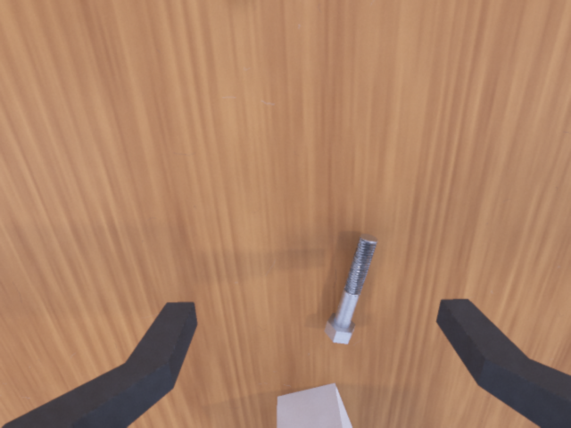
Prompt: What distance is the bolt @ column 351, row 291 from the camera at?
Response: approximately 0.138 m

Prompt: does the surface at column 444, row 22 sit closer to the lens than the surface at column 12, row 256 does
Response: yes

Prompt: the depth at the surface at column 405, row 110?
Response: approximately 0.116 m

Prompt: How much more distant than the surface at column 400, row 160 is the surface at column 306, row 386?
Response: approximately 0.053 m

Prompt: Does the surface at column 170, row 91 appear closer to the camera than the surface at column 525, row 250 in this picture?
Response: yes

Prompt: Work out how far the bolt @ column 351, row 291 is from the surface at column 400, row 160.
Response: approximately 0.061 m

